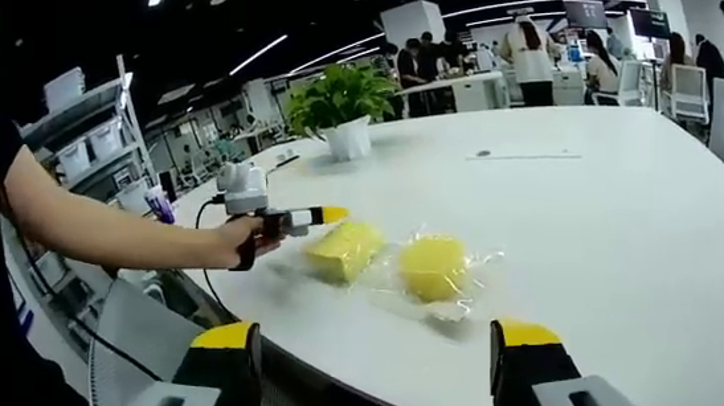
### Fingers open to 0.18 m. Is the yellow silicone block at [433, 266] narrow enough for them?
1: Yes 2: No
1

### Compared with the potted plant, is the yellow silicone block at [433, 266] farther from the camera or closer to it?
1: closer 2: farther
1

### In the wrist camera image, which vertical direction is the yellow silicone block at [433, 266] from the potted plant? Pick down or up.
1: down 2: up
1

